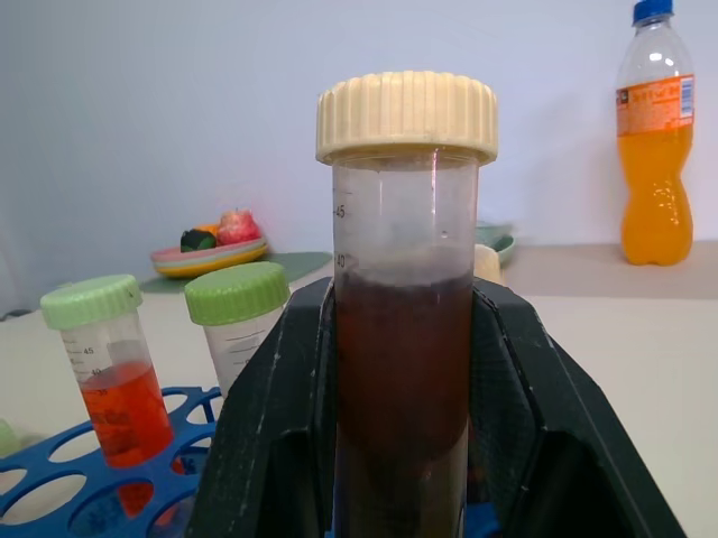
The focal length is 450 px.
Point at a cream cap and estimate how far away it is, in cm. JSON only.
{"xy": [410, 107], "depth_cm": 6.8}
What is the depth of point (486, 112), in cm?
7.5
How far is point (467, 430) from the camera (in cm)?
8.7
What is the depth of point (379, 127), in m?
0.069
